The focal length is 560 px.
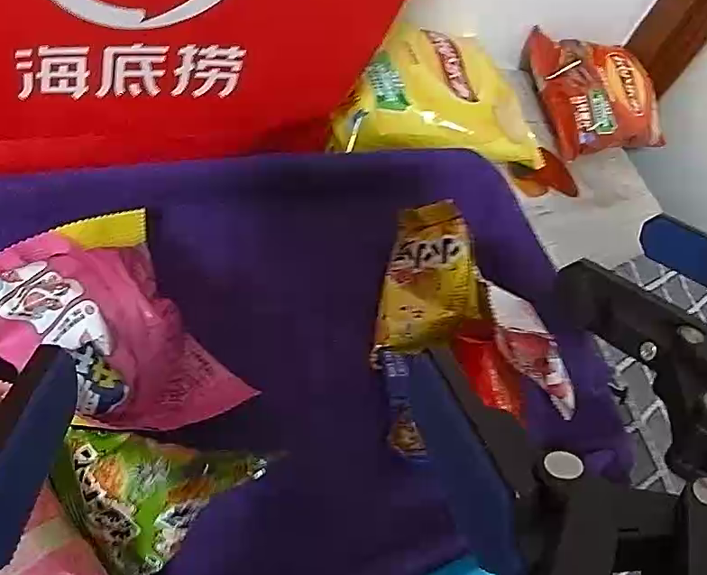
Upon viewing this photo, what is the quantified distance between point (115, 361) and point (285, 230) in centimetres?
13.8

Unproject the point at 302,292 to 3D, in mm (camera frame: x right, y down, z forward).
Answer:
(-25, 2, 279)

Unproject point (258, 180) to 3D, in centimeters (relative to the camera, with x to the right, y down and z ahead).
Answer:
(-4.8, -5.4, 27.4)

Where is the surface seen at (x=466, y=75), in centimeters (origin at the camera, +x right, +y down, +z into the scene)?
(8.6, -14.7, 37.3)

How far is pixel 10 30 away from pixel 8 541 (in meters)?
0.173

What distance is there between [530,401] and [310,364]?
5.04 inches

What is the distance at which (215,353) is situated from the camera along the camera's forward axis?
0.804ft

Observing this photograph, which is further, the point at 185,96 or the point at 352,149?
the point at 352,149

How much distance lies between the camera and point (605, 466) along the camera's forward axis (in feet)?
0.869

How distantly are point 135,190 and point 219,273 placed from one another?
0.057 metres

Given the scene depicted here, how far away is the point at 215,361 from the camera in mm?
226

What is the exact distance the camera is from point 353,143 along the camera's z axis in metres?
0.311

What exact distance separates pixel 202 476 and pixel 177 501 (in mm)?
12

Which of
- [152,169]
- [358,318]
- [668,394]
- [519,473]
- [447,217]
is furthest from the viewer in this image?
[358,318]

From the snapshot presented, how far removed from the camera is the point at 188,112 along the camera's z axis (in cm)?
22.8

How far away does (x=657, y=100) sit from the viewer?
57.5cm

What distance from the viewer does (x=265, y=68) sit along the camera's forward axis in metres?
0.223

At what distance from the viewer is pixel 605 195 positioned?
461 millimetres

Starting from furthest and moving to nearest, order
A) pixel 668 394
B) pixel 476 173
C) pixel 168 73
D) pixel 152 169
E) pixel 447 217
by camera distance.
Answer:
pixel 476 173, pixel 447 217, pixel 152 169, pixel 168 73, pixel 668 394

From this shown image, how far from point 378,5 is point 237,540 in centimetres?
22.9

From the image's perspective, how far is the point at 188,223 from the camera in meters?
0.264

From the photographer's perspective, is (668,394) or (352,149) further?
(352,149)

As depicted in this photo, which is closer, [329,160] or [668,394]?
[668,394]
